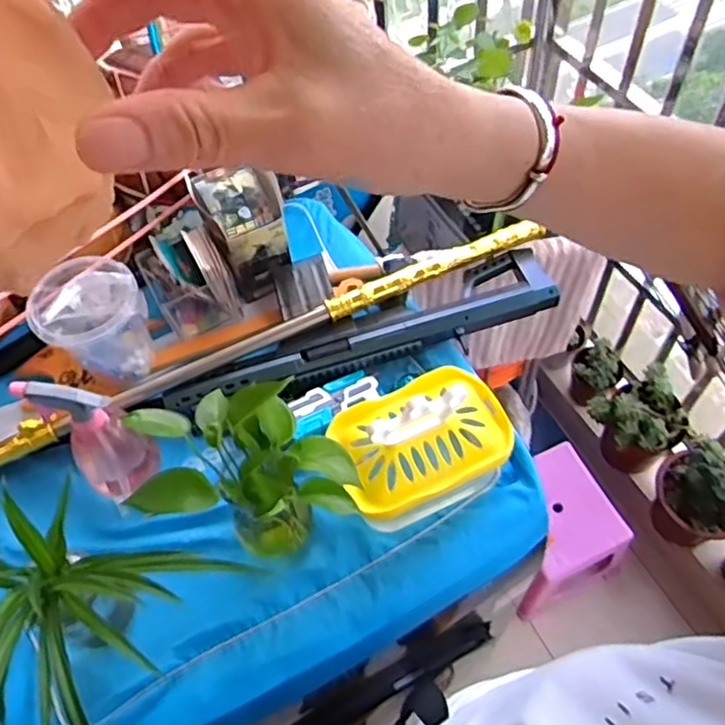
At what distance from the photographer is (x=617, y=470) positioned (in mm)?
1532

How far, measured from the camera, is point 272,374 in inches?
31.51

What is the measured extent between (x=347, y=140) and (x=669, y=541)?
1.472 metres

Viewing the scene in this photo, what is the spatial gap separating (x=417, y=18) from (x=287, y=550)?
92.4 centimetres

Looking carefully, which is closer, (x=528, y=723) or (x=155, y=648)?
(x=528, y=723)

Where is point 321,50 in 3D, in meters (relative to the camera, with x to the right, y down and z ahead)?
(-0.012, -0.089, 0.188)

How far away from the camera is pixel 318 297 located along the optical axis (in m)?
0.851

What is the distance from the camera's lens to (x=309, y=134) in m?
0.187

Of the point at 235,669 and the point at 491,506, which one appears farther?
the point at 491,506

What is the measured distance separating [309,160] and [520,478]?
23.91 inches

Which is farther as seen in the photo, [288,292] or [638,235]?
[288,292]

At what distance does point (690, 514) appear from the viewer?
1.294 metres

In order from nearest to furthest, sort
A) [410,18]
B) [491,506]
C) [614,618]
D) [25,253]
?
[25,253] → [491,506] → [410,18] → [614,618]

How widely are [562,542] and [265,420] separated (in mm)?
1005

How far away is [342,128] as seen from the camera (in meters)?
0.191

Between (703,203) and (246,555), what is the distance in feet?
1.872

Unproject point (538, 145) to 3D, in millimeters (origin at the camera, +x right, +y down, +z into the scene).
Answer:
(63, -77, 234)

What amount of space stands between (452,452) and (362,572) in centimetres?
16.5

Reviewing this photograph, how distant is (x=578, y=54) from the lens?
1243 millimetres

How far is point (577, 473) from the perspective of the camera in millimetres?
1414

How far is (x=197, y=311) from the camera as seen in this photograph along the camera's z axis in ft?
2.900

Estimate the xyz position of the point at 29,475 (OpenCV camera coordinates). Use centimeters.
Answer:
(-39.5, 13.4, 78.2)

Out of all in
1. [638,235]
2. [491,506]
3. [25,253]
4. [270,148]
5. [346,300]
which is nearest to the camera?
[270,148]
